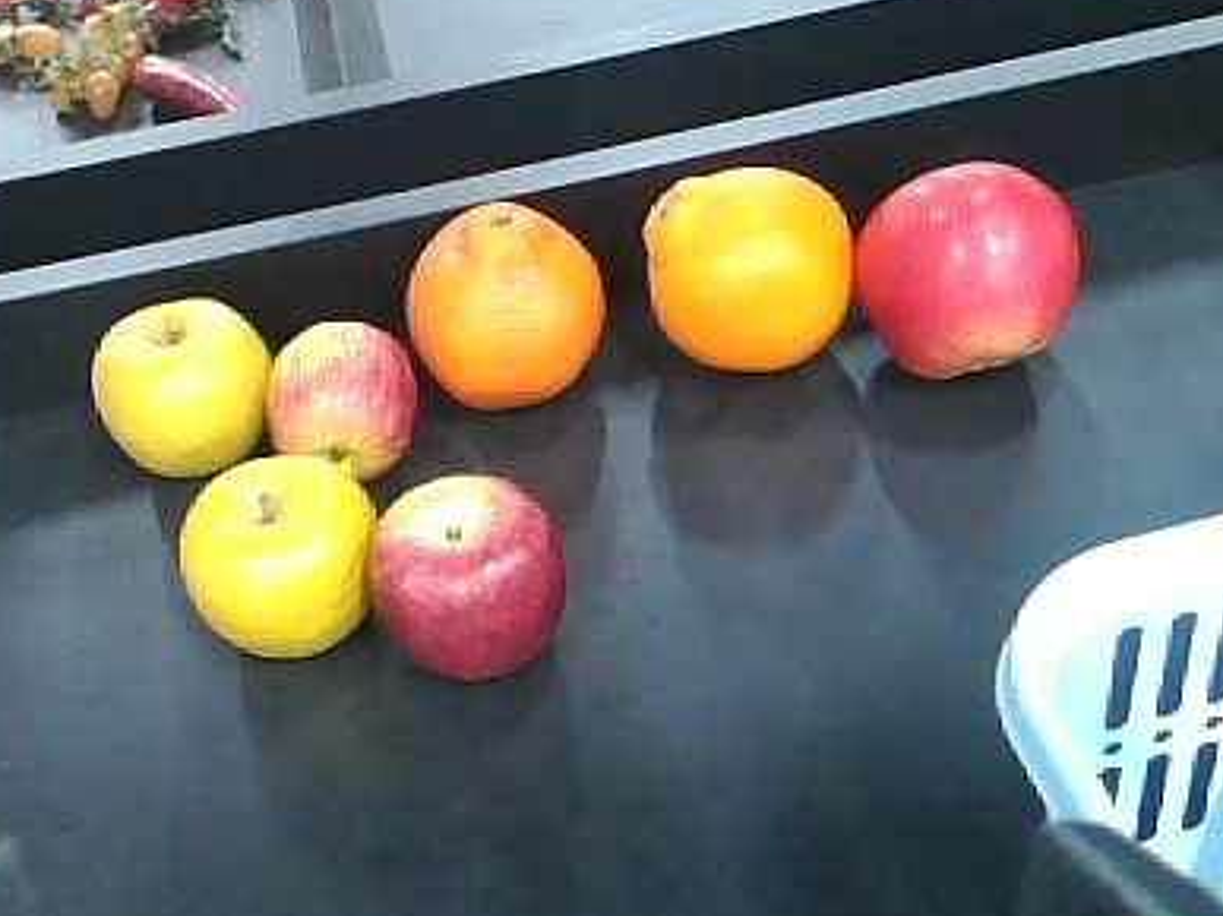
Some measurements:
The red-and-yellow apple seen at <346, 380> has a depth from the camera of 67.7 cm.
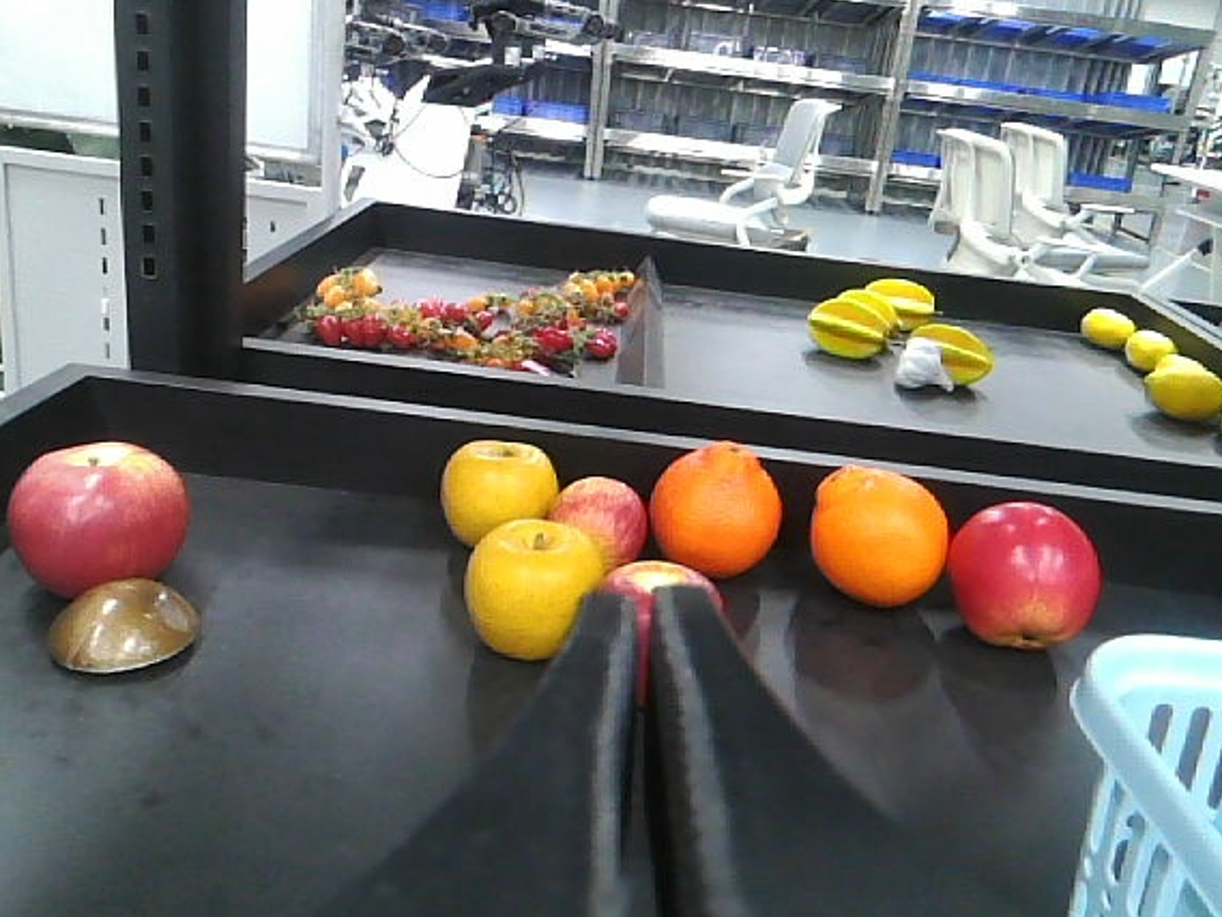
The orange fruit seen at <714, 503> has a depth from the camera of 71.1 cm.
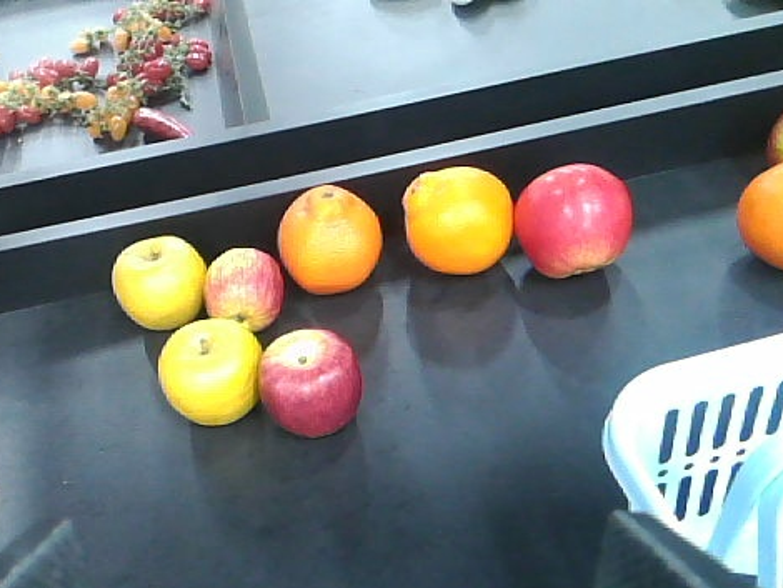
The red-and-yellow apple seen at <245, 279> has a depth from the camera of 67.8 cm.
